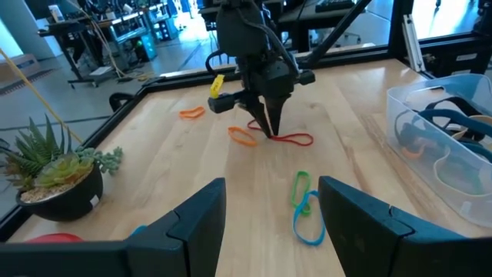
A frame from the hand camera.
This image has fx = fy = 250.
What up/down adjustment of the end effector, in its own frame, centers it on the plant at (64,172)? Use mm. down by 93 mm
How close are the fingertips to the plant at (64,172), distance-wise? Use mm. 328 mm
